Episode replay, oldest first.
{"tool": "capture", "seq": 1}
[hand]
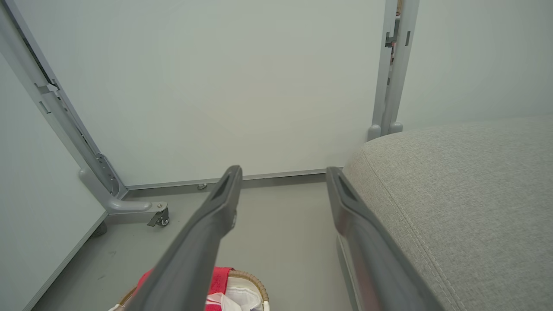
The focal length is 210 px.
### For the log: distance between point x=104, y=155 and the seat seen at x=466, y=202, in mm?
991 millimeters

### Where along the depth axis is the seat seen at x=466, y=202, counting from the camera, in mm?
243 millimeters

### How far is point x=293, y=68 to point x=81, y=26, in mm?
577 millimeters

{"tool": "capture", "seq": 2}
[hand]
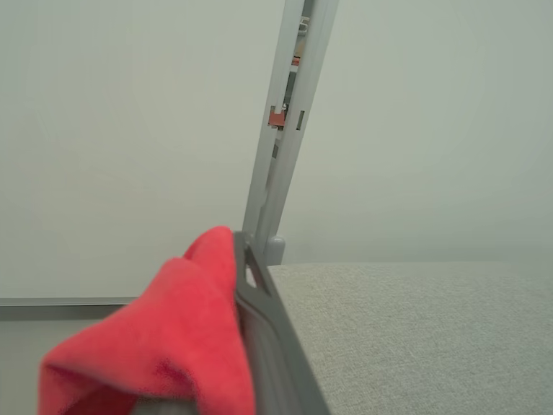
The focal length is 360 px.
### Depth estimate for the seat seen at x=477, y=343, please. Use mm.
371 millimeters

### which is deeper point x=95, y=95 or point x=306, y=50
point x=306, y=50

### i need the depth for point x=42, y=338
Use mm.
639 millimeters

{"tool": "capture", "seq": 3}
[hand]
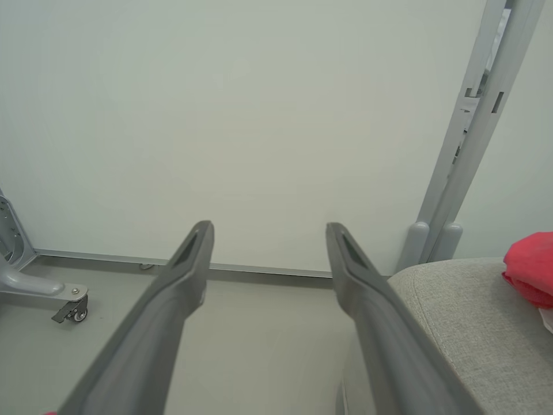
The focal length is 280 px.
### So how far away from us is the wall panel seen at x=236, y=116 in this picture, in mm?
512 millimeters

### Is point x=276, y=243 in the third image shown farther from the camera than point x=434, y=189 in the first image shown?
yes

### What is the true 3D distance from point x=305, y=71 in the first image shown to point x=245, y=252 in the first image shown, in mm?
548 millimeters

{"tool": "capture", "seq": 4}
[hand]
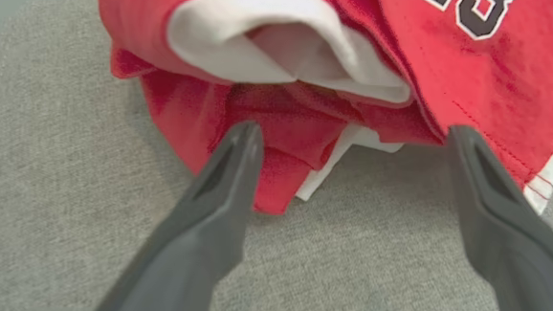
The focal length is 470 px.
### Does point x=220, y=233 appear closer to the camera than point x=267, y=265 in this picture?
yes

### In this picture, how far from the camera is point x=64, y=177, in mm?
195 millimeters

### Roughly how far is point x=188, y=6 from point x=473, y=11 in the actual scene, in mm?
91 millimeters

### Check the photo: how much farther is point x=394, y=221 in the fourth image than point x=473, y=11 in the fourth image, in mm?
49 millimeters

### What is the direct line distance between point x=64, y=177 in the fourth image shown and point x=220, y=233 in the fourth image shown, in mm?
131 millimeters

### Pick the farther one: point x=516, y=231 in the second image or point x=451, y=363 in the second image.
point x=516, y=231 in the second image

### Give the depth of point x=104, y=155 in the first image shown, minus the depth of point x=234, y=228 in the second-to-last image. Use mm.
115 millimeters

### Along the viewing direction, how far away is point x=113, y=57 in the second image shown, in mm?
503 millimeters

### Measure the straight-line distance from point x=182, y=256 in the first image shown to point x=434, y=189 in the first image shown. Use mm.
317 millimeters

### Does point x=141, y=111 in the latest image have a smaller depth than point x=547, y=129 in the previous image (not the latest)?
yes

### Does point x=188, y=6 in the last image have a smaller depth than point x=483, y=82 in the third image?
yes

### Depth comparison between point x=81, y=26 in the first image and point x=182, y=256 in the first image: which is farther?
point x=81, y=26 in the first image

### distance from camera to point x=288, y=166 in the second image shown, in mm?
687 millimeters

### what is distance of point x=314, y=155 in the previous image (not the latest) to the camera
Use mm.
545 millimeters

